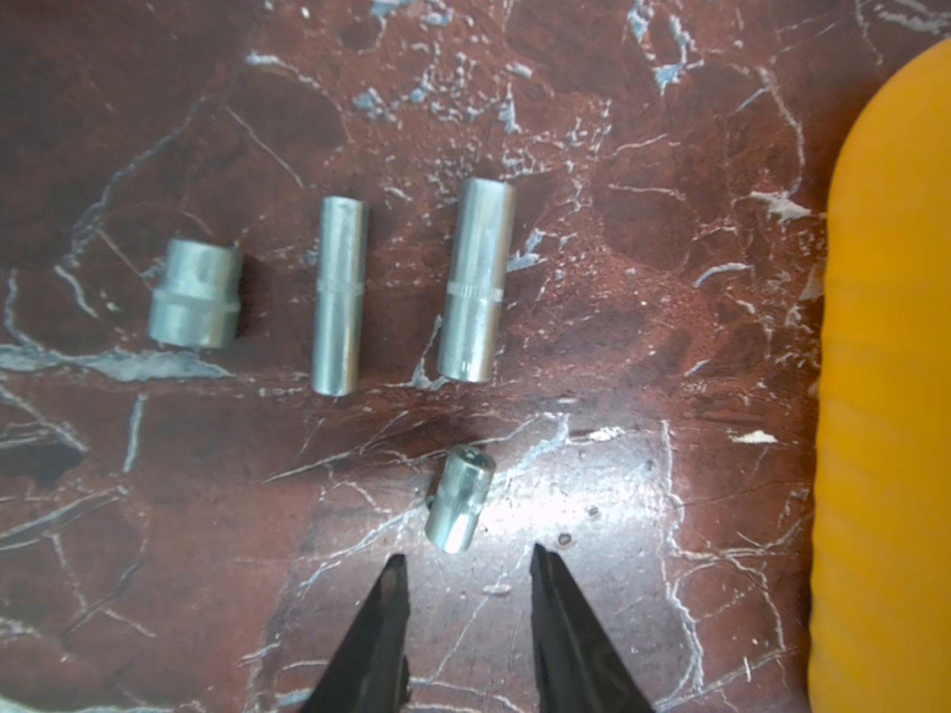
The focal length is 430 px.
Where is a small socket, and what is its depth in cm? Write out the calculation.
Position in the image: (459, 507)
Edge pixels: (436, 491), (482, 507)
Size in the image = sqrt((482 - 436)**2 + (507 - 491)**2) = 49 px
True size ~ 1.3 cm
Distance from the camera = focal length * true size / size in the image = 430 * 1.3 / 49 = 11.4 cm
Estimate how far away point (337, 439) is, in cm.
12.4
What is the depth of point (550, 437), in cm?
13.1
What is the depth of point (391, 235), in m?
0.12
